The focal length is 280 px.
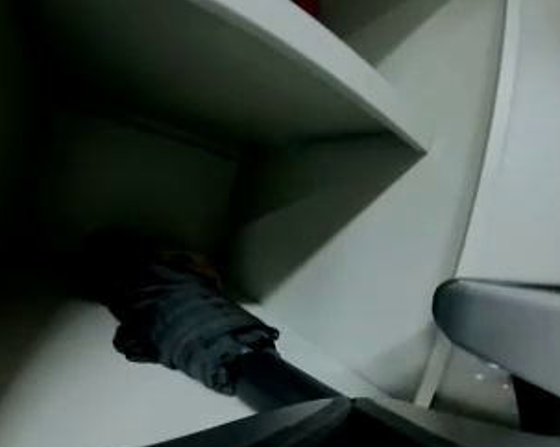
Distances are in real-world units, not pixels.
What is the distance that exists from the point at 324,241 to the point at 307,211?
0.151 feet

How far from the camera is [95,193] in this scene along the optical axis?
37.3cm

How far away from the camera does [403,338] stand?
0.598 ft

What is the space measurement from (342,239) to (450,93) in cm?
15.8

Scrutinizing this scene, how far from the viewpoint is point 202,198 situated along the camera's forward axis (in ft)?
1.51

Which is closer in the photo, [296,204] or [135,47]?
[135,47]

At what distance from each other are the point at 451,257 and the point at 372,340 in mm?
96

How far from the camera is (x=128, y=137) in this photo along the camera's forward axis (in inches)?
15.21

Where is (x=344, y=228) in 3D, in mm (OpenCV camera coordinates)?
(60, 4, 257)

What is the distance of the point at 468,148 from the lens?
0.552ft

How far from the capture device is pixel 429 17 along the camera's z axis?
0.22 meters

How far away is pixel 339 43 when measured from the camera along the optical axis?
136 mm

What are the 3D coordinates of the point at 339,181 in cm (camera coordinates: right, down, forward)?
(5.8, -4.3, 27.6)

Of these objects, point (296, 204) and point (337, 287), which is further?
point (296, 204)

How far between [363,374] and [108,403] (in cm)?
18.7

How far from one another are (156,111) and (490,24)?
0.36 m

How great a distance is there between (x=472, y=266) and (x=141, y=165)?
424 mm

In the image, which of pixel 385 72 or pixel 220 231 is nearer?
pixel 385 72

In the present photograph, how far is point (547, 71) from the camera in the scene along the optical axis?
13.0cm

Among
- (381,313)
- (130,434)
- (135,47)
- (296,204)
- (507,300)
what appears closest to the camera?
(507,300)

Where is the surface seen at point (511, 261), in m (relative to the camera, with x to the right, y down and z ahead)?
(0.143, 0.020, 0.135)

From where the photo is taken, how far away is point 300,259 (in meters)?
0.30

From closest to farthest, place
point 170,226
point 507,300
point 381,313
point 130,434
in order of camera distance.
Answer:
point 507,300 < point 130,434 < point 381,313 < point 170,226
